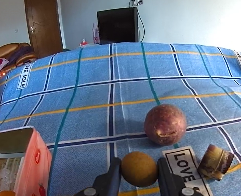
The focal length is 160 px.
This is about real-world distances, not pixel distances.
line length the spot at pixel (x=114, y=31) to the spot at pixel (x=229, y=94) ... 170.6 cm
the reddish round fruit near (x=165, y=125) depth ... 15.5 cm
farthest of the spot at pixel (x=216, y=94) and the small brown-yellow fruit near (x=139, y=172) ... The spot at pixel (x=216, y=94)
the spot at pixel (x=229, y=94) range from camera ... 26.4 cm
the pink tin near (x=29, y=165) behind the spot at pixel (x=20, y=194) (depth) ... 3.0 cm
